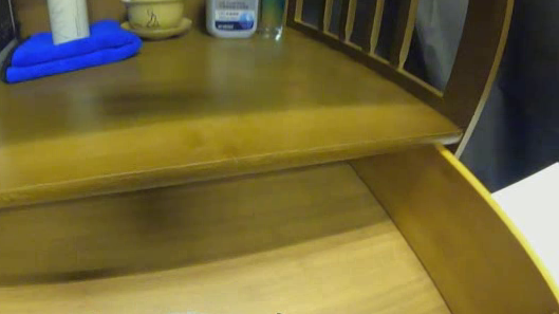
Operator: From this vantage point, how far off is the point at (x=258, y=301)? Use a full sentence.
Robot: In this image, the depth of the point at (x=258, y=301) is roughly 228 millimetres.
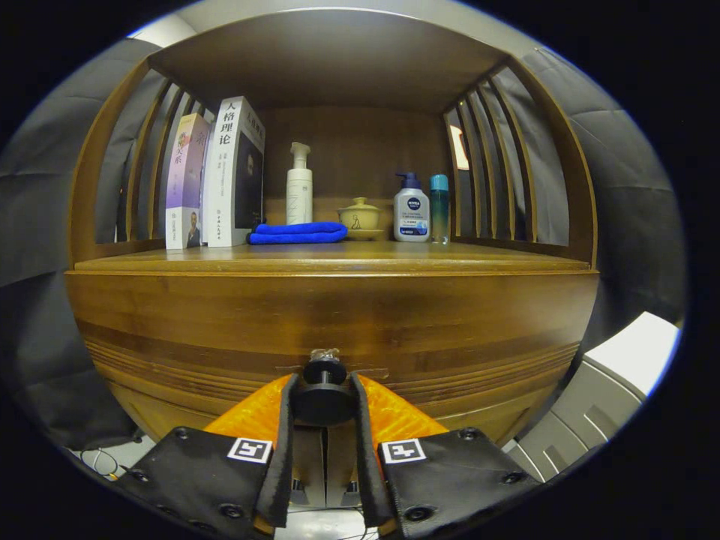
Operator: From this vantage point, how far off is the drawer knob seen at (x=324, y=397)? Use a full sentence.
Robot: In this image, the depth of the drawer knob seen at (x=324, y=397) is roughly 108 millimetres.
